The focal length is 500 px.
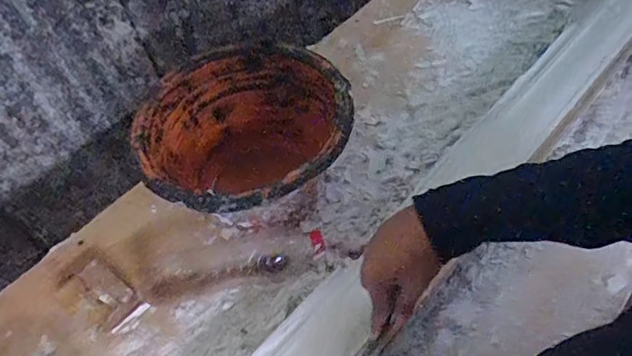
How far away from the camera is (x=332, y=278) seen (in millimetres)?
576

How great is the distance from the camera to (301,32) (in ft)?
4.864

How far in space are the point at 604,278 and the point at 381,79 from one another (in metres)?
0.433

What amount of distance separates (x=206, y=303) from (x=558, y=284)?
0.425 metres

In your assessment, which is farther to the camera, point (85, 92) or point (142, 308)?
point (85, 92)

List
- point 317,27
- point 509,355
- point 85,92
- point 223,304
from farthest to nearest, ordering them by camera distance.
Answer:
point 317,27, point 85,92, point 223,304, point 509,355

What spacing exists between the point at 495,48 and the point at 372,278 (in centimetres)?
54.8

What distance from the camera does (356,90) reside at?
0.813 metres

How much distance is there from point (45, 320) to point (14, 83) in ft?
1.968

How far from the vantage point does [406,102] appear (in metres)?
0.791

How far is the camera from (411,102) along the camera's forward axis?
0.791 meters

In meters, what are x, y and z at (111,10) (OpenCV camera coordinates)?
(-0.412, -0.338, 1.016)

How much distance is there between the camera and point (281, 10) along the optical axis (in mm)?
1399

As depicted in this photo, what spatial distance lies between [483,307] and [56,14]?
955 mm

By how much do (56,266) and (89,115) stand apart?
1.949 ft

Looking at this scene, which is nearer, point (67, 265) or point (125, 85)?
point (67, 265)

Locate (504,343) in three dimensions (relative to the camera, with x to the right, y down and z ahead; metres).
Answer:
(0.211, 0.185, 0.565)

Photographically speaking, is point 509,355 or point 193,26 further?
point 193,26

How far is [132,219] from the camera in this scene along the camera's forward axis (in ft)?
2.333

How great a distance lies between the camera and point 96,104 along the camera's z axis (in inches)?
46.15

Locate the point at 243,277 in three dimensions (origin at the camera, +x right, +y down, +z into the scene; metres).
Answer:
(-0.091, 0.125, 0.631)

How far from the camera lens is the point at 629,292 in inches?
22.75

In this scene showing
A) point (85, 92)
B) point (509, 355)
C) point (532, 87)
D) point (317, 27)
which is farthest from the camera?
point (317, 27)
